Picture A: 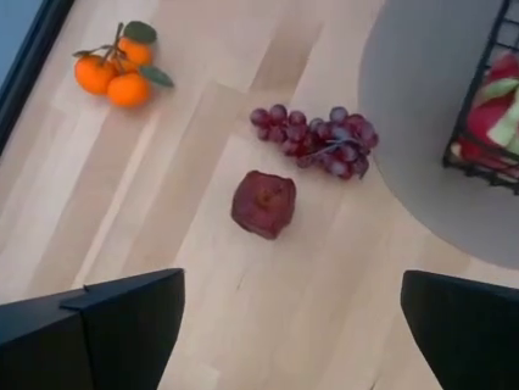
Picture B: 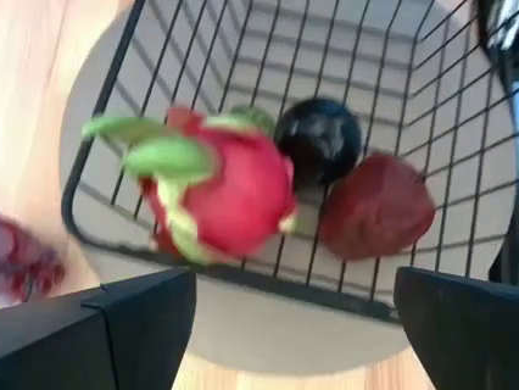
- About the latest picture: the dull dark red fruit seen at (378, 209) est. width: 7.9 centimetres
